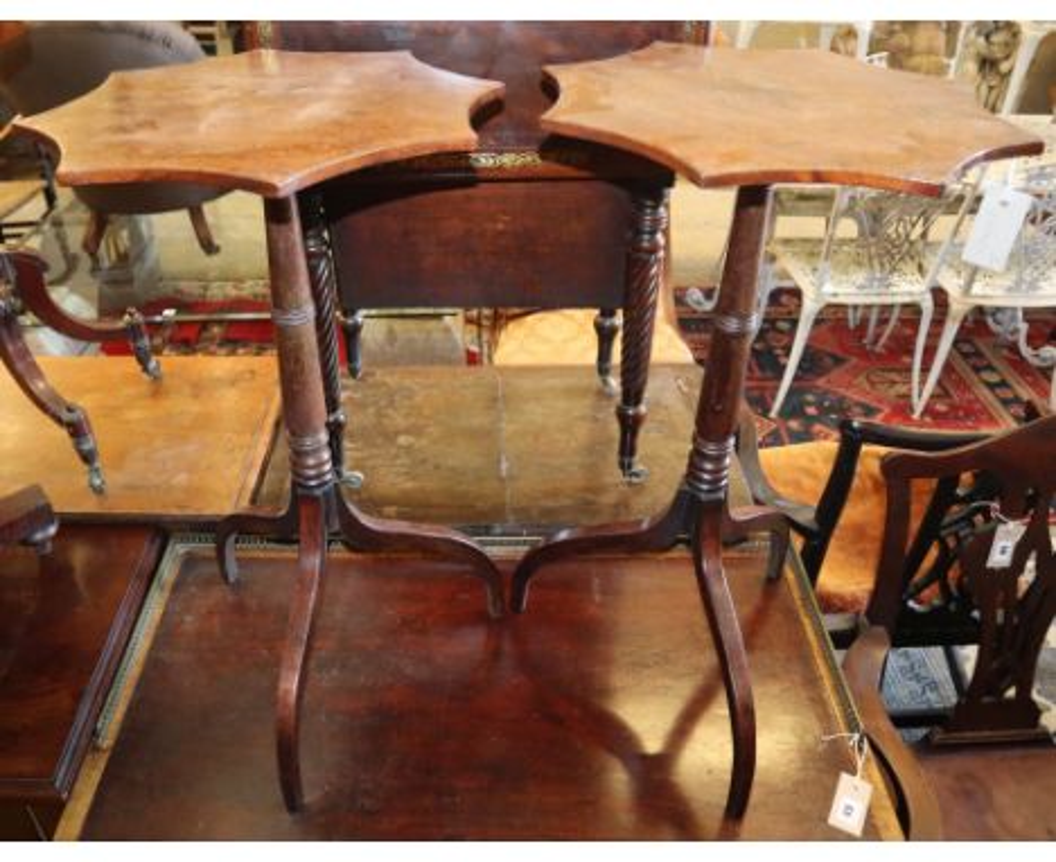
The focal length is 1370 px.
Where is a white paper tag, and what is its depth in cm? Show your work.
Pixel: (996, 226)
Endpoints: (980, 265), (1012, 188)
Apparent span = sqrt((1012 - 980)**2 + (265 - 188)**2) = 83 px
Actual span ~ 10.0 cm
Depth = focal length * actual span / apparent span = 1370 * 10.0 / 83 = 165.1 cm
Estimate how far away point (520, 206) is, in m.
1.191
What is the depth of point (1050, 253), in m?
1.801
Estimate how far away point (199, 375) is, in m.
1.449
